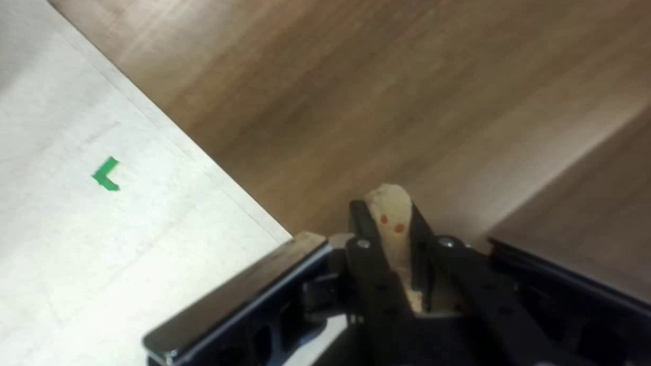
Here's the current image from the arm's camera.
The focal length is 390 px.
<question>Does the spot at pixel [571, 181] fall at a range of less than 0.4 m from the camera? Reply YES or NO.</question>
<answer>YES</answer>
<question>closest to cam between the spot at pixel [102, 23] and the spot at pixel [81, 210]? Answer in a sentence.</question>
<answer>Looking at the spot at pixel [102, 23] and the spot at pixel [81, 210], the camera sits closer to the spot at pixel [102, 23].</answer>
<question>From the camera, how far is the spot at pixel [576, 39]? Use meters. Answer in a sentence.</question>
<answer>Along the camera's viewing axis, the spot at pixel [576, 39] is 0.221 m out.</answer>
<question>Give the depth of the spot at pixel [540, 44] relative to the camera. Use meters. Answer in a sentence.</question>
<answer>The estimated depth of the spot at pixel [540, 44] from the camera is 0.221 m.</answer>
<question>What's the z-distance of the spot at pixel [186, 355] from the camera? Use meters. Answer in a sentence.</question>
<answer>The range from the camera to the spot at pixel [186, 355] is 0.081 m.</answer>
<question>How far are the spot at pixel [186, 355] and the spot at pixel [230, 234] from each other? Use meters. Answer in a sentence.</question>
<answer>The spot at pixel [230, 234] lies at a distance from the spot at pixel [186, 355] of about 0.962 m.</answer>
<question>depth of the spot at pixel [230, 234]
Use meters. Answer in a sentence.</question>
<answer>The spot at pixel [230, 234] lies at roughly 1.013 m from the camera.</answer>
